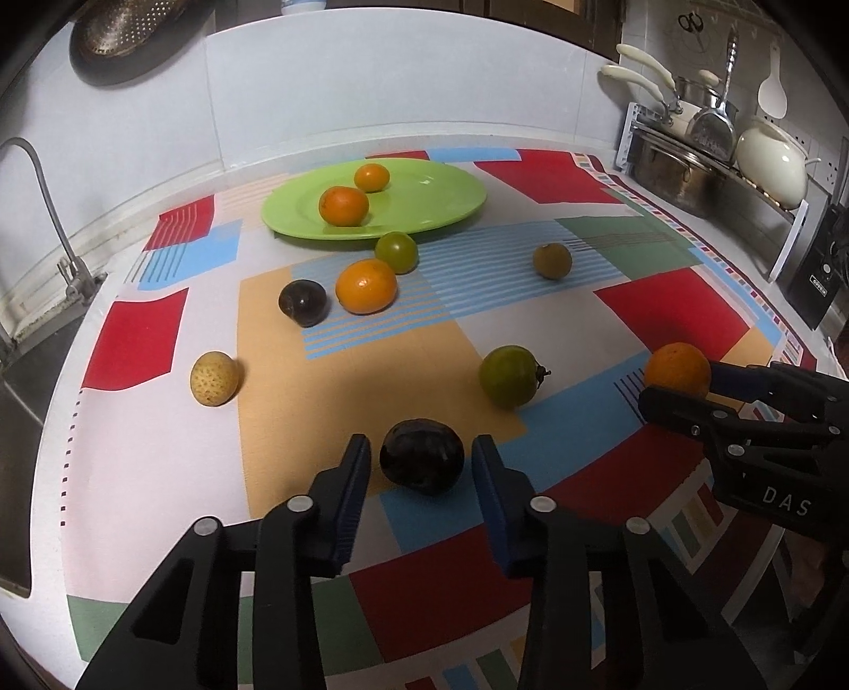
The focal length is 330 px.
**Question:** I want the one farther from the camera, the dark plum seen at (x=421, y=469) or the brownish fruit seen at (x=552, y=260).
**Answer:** The brownish fruit

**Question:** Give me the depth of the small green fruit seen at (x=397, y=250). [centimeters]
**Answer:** Approximately 20.0 centimeters

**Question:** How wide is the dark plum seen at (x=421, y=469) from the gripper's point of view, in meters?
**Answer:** Approximately 0.030 meters

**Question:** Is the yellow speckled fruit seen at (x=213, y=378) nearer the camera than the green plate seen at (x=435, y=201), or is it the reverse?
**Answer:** The yellow speckled fruit

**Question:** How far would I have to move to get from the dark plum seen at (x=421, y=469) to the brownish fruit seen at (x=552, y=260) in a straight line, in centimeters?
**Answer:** Approximately 16.7 centimeters

